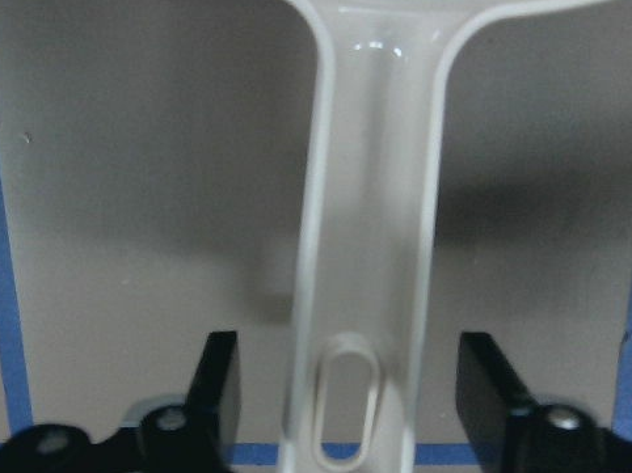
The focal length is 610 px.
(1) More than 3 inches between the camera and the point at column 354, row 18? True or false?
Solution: true
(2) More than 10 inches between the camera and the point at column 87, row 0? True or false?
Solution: false
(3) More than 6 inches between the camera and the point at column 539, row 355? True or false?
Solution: true
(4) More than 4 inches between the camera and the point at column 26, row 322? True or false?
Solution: true
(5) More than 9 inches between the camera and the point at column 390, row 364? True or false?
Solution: false
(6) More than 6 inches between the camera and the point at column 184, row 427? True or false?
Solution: false
